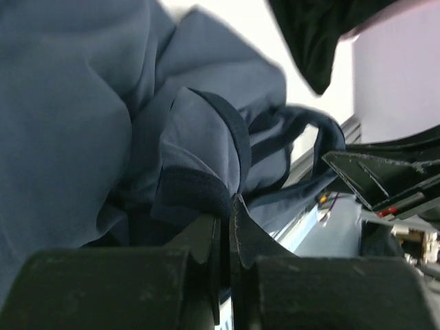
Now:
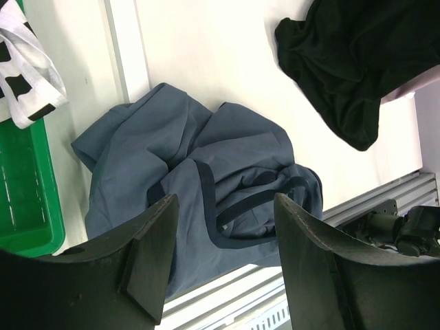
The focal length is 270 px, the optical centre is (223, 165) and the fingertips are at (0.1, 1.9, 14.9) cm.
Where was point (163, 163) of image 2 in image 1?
[121, 103]
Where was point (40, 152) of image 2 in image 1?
out of view
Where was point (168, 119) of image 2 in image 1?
[114, 16]
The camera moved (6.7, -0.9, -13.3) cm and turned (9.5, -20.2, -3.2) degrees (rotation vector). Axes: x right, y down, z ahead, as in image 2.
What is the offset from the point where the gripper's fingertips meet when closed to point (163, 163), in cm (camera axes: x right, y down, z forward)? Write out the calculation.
Match in image 1: (121, 103)
Lens distortion: small
Without the rotation = (121, 103) rotated by (-9.5, 20.2, 3.2) degrees = (224, 149)
Disparity in x = 224 - 163 = 61 px
Pixels from centre = 224 - 223 = 1 px
Depth = (focal length * move right - pixels from centre * move ahead) / disparity = (270 * 6.7 - 1 * (-13.3)) / 61 = (1809 - (-13.3)) / 61 = 1822.3 / 61 = 29.9 cm
Right of the camera = (x - centre x) * depth / focal length = (163 - 223) * 29.9 / 270 = -6.6 cm
Down from the camera = (y - centre y) * depth / focal length = (163 - 165) * 29.9 / 270 = -0.2 cm
From the fingertips = (right, down, depth) - fingertips = (-6.6, -0.2, 29.9) - (0.1, 1.9, 14.9) = (-6.7, -2.1, 15.0) cm
Would the fingertips close on that exact spot? no
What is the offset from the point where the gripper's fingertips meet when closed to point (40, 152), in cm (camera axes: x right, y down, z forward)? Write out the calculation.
Match in image 1: out of view, so can't triangulate
Depth by eye ≈ 24.4 cm
Right of the camera ≈ -16.8 cm
Down from the camera ≈ -1.2 cm
From the fingertips = (right, down, depth) - fingertips = (-16.8, -1.2, 24.4) - (0.1, 1.9, 14.9) = (-16.9, -3.1, 9.5) cm
Would the fingertips close on that exact spot? no
